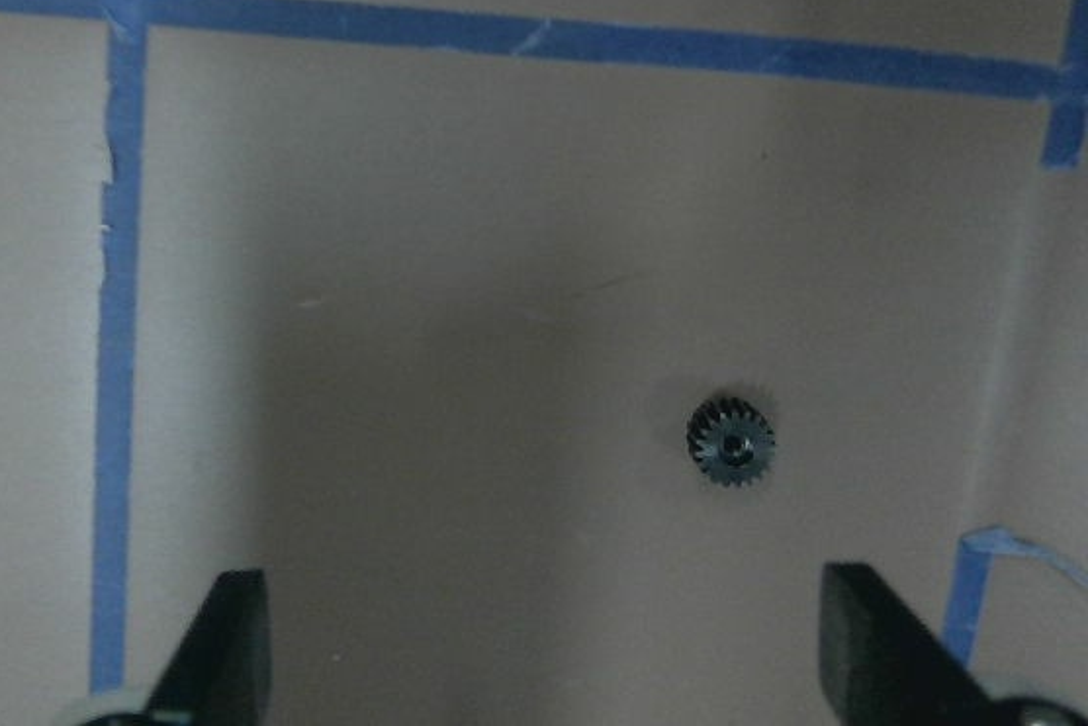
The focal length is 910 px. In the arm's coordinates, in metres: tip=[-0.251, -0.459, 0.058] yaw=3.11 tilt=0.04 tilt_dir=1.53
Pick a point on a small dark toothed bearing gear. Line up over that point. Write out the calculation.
Small dark toothed bearing gear: pixel (730, 439)
Going straight down, the gripper lands at: (515, 420)
Error right in the picture: about 0.057 m
Error up in the picture: about -0.005 m
Picture right, in the arm's axes = (cos(yaw), sin(yaw)) = (cos(3.11), sin(3.11)) = (-1.000, 0.032)
Picture up, in the arm's axes = (-sin(yaw), cos(yaw)) = (-0.032, -1.000)
Move = error right * picture right + error up * picture up = 0.057 * (-1.000, 0.032) + (-0.005) * (-0.032, -1.000) = (-0.057, 0.007) m
Target = tip + move = (-0.251, -0.459) + (-0.057, 0.007) = (-0.308, -0.452) m
Length of the move = sqrt((-0.057)^2 + 0.007^2) = 0.057 m
Lined up to begin with (within 0.02 m)? 0.057 >= 0.02, so no
